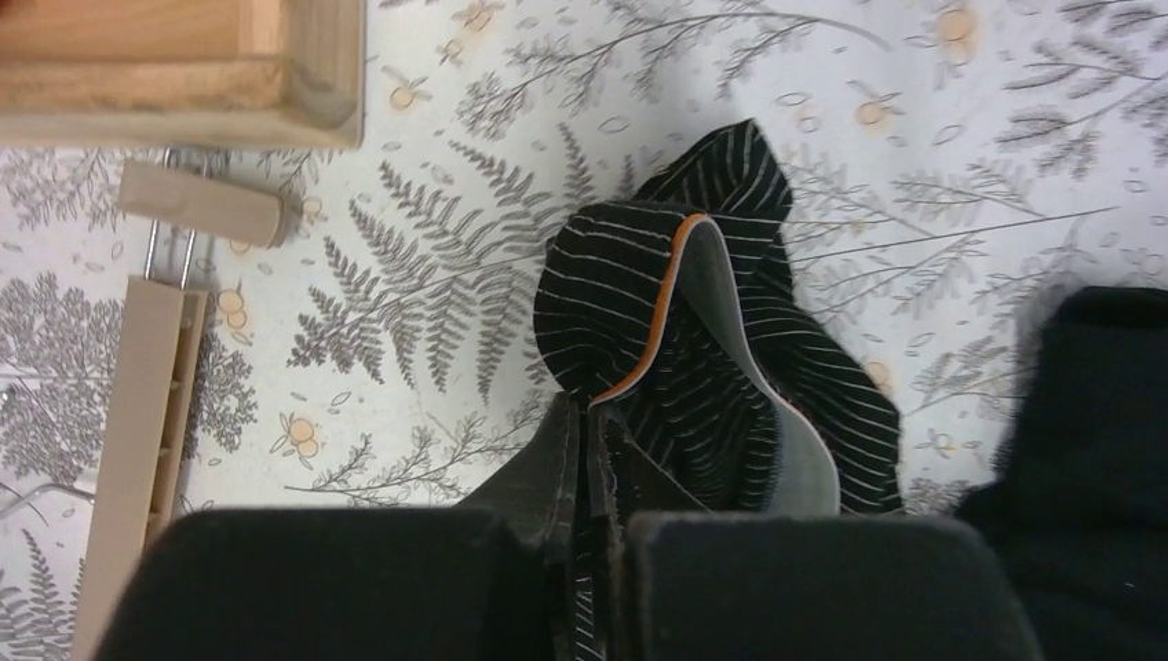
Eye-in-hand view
The estimate for the length of the wooden clip at (196, 203) is 58 millimetres.
The span of the wooden clip at (196, 203) from edge to edge is 20 millimetres.
The wooden clip at (196, 203) has a depth from the camera of 219 millimetres.
